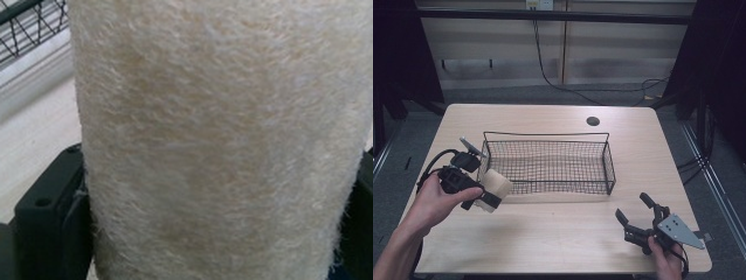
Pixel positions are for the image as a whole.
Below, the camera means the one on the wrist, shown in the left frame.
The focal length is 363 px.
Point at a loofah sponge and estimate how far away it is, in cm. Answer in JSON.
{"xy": [222, 134], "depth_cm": 5.2}
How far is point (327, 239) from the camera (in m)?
0.07
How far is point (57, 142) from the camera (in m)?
0.21
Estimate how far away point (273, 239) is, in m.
0.06
